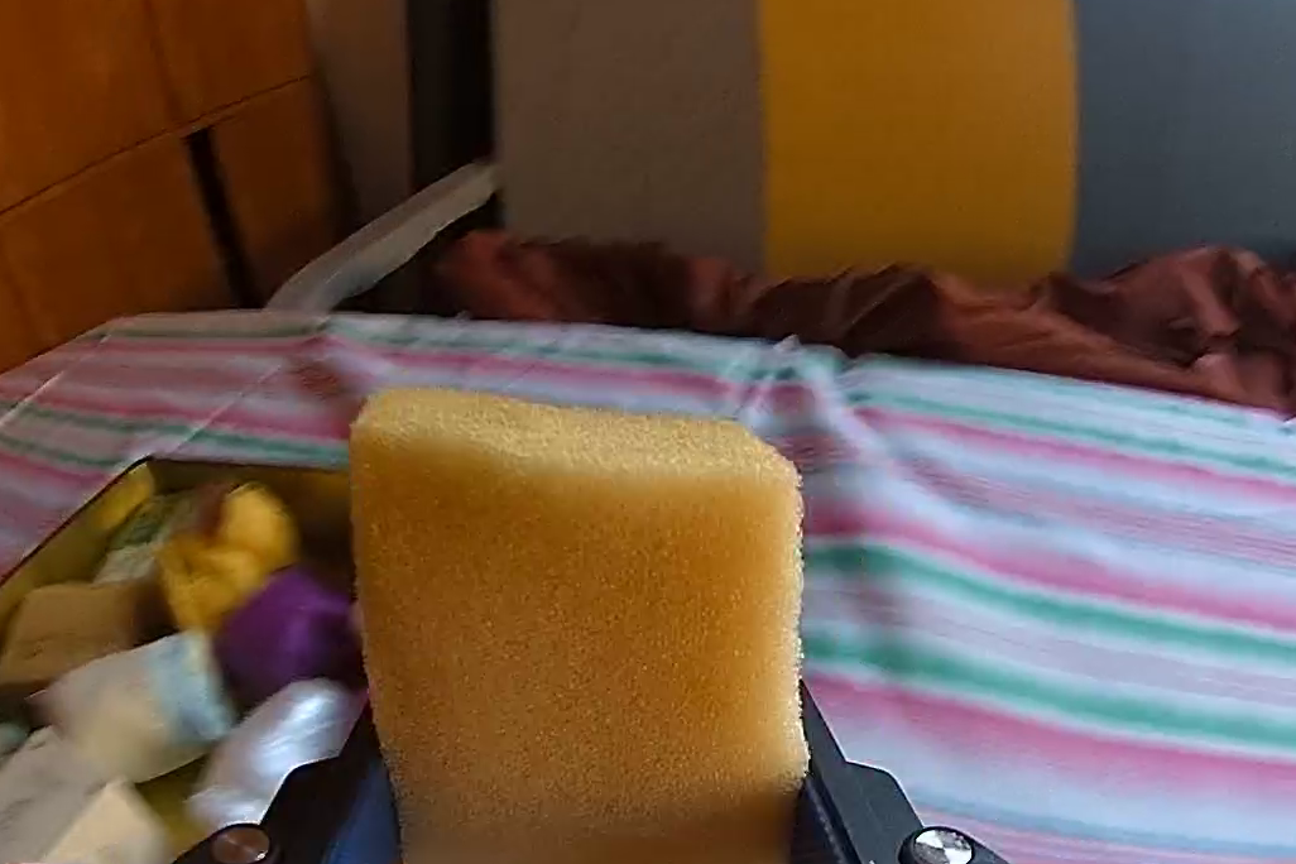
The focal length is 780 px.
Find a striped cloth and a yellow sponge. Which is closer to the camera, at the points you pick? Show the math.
Striped cloth: pixel (1161, 594), depth ≈ 25.3 cm
Yellow sponge: pixel (580, 657), depth ≈ 8.5 cm
Comparison: 8.5 < 25.3
Closer to the camera: yellow sponge
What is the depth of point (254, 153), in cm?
115.3
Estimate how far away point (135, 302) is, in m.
1.002
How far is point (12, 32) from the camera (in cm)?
68.1
